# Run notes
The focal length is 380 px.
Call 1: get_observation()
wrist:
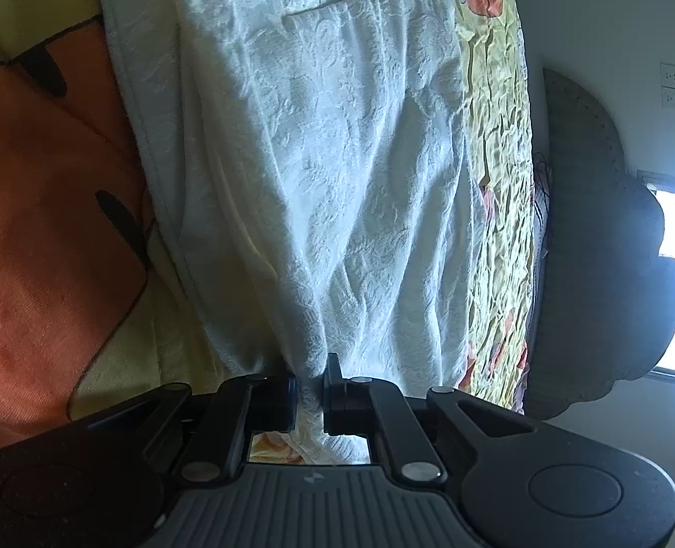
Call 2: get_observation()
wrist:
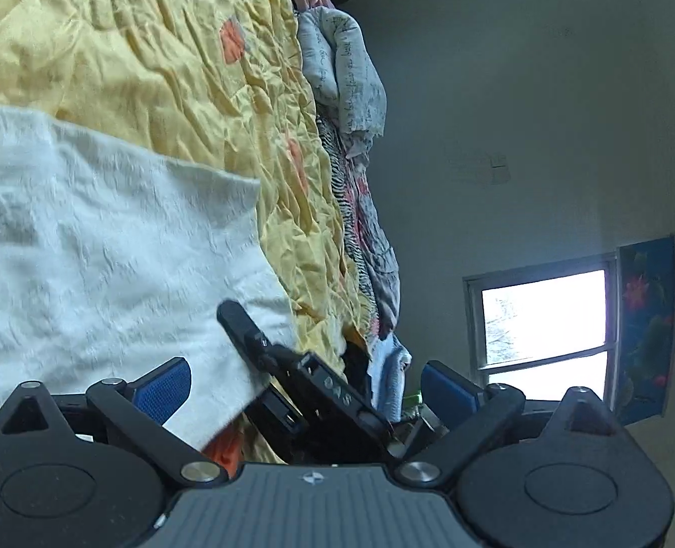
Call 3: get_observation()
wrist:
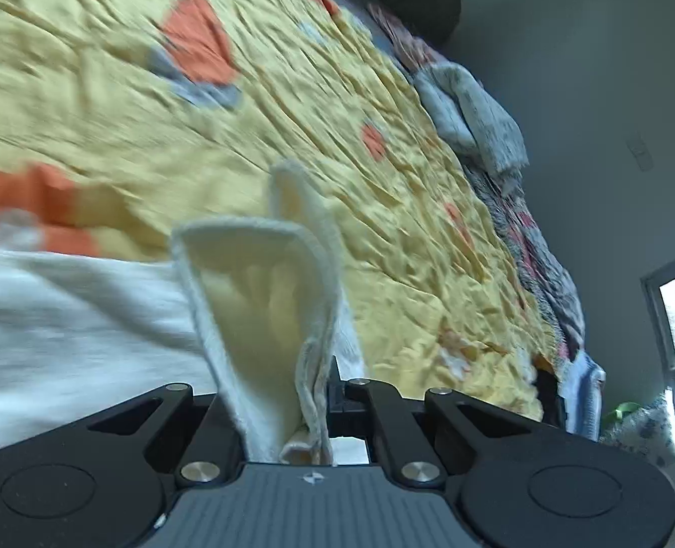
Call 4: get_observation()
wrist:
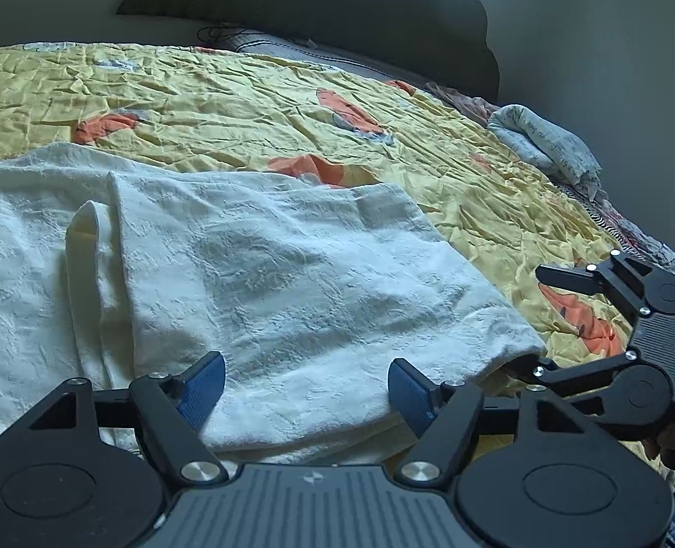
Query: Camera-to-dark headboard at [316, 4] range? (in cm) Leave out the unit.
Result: 118.7
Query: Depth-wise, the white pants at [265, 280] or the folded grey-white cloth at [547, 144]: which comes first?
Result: white pants
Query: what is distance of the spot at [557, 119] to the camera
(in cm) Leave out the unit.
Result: 182.5
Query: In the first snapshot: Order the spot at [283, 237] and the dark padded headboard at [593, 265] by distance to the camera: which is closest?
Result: spot at [283, 237]
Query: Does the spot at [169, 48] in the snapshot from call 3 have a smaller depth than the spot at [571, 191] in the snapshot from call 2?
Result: yes
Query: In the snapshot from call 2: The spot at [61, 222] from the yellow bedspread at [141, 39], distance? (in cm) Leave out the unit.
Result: 13.9
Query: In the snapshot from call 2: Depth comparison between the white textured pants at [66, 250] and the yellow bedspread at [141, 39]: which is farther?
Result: yellow bedspread
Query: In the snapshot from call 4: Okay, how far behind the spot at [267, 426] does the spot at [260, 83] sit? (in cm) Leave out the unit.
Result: 36.6
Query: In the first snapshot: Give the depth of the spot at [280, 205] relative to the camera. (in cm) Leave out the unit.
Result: 9.4
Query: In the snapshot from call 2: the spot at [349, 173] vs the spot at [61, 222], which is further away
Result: spot at [349, 173]
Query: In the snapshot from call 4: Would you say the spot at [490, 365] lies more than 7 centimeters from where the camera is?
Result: yes
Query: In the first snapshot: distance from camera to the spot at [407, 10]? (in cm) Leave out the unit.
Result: 14.9
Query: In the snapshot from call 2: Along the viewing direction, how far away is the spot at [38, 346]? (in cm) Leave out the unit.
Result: 9.6
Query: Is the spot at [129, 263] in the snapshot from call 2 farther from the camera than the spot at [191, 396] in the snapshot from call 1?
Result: yes
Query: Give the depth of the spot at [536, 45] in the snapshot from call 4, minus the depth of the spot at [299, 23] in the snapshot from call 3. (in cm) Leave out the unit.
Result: 131.0
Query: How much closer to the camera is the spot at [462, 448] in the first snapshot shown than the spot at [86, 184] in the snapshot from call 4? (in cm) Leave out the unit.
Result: 11.6
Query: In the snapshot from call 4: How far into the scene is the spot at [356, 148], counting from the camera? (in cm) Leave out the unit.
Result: 41.8
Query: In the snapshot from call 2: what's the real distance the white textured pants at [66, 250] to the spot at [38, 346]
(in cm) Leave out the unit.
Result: 3.9
